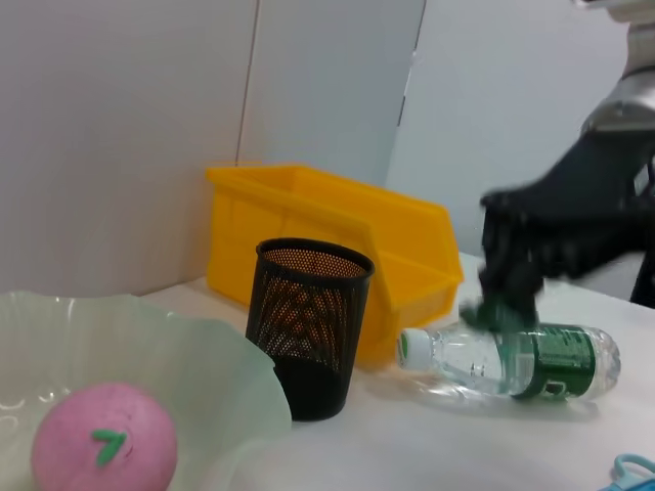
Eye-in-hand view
> Tell me how far into the scene point (482, 131) sits, measured from the camera. Use m. Use a full sentence.
The distance between the lens and point (482, 131) is 0.927 meters.
> Which is nearer in depth, point (593, 231) or point (634, 280)? Use a full sentence.
Of point (634, 280) and point (593, 231), the one nearer the lens is point (593, 231).
> What's the 3D distance point (593, 231) to point (482, 131)? Use m. Use a full sentence.
The straight-line distance between point (593, 231) and point (482, 131) is 0.605 meters.
> Guess how far point (54, 126) is from the lens. Use m. Use a full sentence.
Along the camera's viewing axis, point (54, 126) is 0.445 meters out.
